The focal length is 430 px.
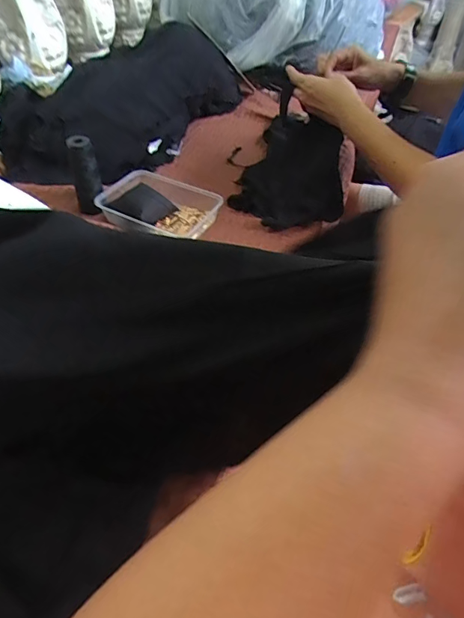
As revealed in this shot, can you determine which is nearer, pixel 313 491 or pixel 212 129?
pixel 313 491

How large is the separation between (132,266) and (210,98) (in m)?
0.844

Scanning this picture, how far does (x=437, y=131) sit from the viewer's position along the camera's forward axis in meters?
1.392

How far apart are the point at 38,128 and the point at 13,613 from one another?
69.4 centimetres

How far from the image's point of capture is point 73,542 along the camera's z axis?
351 mm

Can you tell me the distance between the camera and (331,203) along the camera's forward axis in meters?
0.750

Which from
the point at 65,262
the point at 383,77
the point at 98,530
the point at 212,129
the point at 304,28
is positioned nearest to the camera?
the point at 65,262

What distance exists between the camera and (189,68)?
941 mm

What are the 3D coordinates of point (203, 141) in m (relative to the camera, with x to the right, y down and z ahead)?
(-0.062, -0.360, 0.922)

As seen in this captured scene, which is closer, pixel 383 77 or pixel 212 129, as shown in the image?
pixel 383 77

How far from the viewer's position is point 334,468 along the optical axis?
0.376 ft

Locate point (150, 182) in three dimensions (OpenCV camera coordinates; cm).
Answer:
(-13.7, -21.4, 72.4)

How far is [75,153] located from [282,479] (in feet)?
2.028

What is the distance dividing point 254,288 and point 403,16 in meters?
2.188

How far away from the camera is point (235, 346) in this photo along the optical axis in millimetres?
263

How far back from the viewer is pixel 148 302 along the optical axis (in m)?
0.287

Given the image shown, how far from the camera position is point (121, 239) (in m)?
0.293

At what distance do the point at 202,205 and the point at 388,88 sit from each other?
49.8 cm

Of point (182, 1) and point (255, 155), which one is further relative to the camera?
point (182, 1)

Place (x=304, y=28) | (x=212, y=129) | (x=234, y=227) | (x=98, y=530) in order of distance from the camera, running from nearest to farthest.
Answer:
(x=98, y=530) → (x=234, y=227) → (x=212, y=129) → (x=304, y=28)

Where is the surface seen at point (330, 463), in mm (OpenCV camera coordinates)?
(27, 42, 116)

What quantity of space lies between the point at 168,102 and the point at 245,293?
2.427ft

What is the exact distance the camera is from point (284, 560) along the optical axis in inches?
4.28
